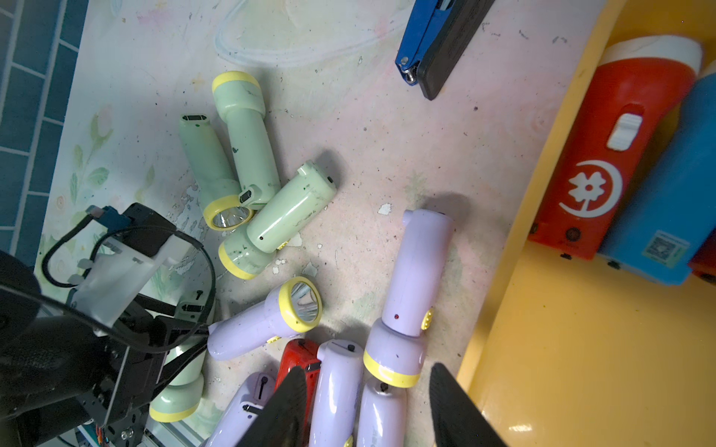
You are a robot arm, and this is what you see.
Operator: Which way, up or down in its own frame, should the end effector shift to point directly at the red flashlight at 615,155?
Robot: Up.
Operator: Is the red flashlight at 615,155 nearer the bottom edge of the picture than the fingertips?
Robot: Nope.
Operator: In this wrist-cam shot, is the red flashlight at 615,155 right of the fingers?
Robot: Yep
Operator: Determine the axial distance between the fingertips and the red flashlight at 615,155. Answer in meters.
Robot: About 0.088 meters.
